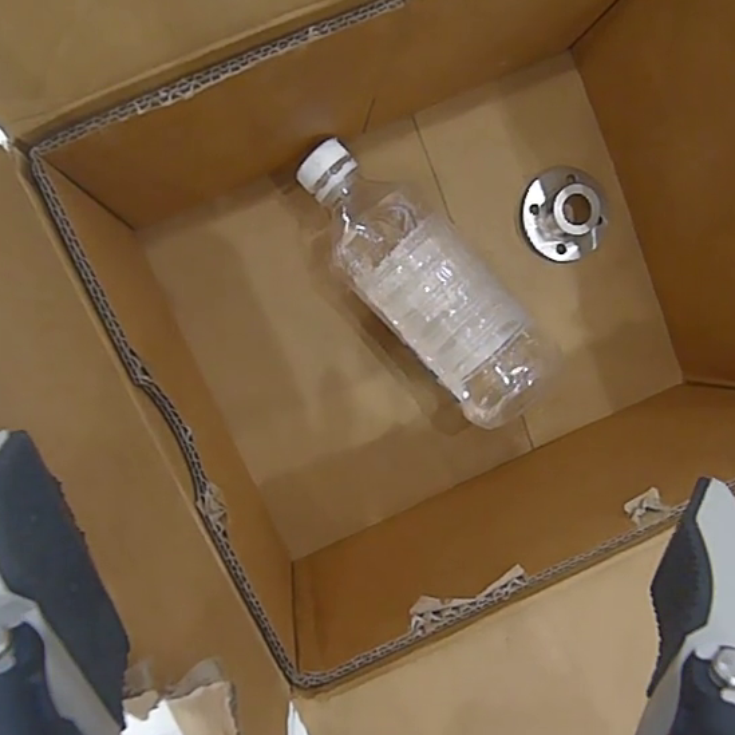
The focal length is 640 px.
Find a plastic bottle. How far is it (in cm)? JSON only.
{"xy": [422, 301], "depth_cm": 36.0}
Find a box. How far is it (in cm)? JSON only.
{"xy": [557, 676], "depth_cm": 25.9}
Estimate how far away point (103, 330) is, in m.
0.23
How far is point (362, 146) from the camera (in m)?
0.38
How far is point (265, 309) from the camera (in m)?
0.39
